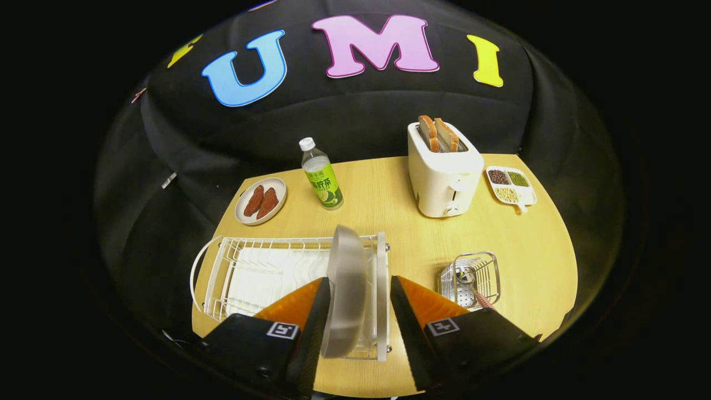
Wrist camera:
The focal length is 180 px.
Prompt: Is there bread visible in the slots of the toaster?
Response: Yes, there is.

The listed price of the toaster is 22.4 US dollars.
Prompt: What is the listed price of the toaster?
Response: 22.4 US dollars

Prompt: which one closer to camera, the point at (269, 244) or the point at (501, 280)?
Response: point at (501, 280)

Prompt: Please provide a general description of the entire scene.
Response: A gripper with black and orange fingers is positioned over a light wooden table, with a grey, rounded object between its fingers. On the table are a white wire rack, a plate of reddish-brown food, a bottle with a green label, a white toaster, a metal wire basket and a white divided dish. Behind the table hangs a dark cloth decorated with large colourful letters.

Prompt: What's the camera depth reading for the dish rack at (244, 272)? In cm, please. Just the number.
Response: 36.0

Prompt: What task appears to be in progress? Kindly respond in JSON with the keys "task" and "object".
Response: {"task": "handling a dish at a dish rack", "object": "grey, rounded dish-like item"}

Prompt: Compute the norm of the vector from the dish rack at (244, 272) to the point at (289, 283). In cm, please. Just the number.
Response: 14.3

